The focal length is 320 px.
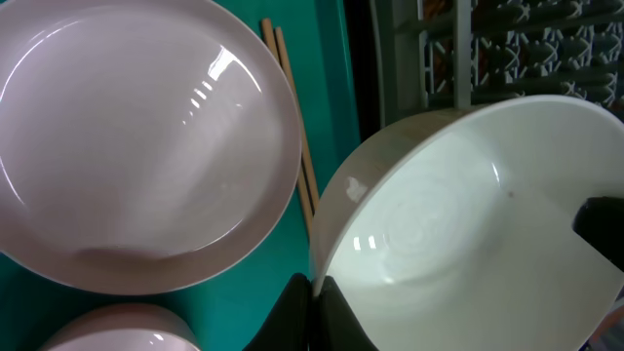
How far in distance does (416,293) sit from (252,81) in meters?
0.17

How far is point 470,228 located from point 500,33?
0.785ft

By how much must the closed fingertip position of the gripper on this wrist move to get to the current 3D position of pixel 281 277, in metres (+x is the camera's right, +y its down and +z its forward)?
(-0.025, 0.050, 0.167)

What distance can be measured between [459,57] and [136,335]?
0.24 metres

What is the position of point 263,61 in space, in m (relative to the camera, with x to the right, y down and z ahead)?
(-0.032, -0.075, 0.207)

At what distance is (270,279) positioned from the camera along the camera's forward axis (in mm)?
259

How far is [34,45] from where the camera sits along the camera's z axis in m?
0.17

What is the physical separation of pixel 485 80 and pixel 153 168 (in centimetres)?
29.1

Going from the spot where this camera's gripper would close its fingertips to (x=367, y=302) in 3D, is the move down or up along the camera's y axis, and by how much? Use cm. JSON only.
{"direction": "down", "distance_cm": 2.0}

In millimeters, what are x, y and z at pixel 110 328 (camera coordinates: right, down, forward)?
(-117, 87, 181)

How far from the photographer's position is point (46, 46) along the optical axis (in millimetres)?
169

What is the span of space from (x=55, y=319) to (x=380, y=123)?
256 millimetres

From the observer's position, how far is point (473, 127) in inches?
4.48

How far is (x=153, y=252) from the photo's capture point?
213mm

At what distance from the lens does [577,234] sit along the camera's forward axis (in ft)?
0.39

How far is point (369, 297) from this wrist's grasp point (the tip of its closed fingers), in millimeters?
50

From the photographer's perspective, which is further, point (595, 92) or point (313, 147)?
point (595, 92)

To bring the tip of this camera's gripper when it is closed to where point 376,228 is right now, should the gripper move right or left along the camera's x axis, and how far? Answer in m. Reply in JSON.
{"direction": "right", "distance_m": 0.027}

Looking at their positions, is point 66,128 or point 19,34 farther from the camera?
point 66,128

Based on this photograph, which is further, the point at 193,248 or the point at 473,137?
the point at 193,248

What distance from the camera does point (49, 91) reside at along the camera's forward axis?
6.89 inches

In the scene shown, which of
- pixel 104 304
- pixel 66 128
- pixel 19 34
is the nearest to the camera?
pixel 19 34

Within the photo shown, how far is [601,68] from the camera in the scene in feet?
1.14

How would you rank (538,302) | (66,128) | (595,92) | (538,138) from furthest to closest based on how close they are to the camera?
(595,92) > (66,128) > (538,302) > (538,138)

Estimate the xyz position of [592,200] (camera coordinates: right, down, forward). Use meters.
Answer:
(0.099, 0.008, 0.112)

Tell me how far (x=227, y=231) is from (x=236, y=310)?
0.233 ft

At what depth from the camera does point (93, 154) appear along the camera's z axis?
0.623 feet
